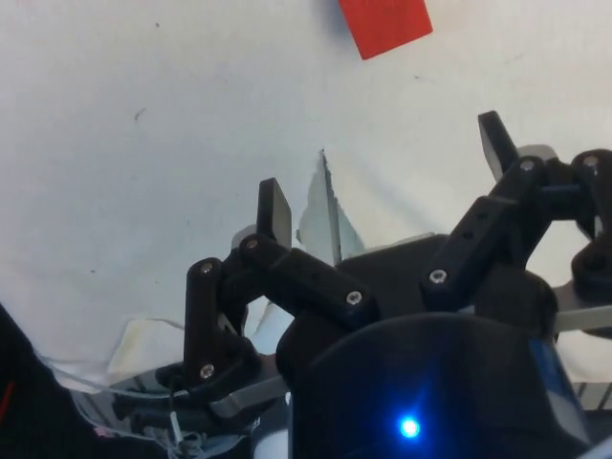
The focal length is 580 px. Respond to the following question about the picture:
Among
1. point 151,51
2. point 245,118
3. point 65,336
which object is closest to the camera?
point 151,51

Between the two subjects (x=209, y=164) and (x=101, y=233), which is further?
(x=101, y=233)

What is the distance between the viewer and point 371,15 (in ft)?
1.209

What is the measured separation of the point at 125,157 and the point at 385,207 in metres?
0.243

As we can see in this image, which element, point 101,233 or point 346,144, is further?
point 101,233

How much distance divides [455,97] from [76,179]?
1.120 feet

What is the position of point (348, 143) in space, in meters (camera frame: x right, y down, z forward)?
(0.035, -0.083, 0.504)

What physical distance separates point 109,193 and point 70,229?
2.72 inches

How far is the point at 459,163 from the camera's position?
51.8 cm

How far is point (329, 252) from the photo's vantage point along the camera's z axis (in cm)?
60.5

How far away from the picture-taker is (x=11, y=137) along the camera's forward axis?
19.70 inches

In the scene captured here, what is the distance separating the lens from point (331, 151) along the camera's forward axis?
510 mm

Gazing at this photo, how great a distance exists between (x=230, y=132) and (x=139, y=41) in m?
0.101

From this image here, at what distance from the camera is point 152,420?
0.808 m

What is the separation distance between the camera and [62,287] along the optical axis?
2.119ft

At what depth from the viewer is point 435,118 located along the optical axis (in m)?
0.484

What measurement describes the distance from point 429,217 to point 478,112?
12.1 centimetres

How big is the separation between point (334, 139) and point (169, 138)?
0.141 m

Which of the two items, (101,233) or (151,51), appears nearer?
(151,51)

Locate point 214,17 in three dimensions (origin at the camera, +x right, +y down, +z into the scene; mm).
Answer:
(-67, -161, 424)

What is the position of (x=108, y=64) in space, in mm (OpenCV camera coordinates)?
(-153, -135, 451)

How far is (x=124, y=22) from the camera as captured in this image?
0.426 metres

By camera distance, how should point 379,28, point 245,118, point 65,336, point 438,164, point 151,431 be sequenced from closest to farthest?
point 379,28
point 245,118
point 438,164
point 65,336
point 151,431
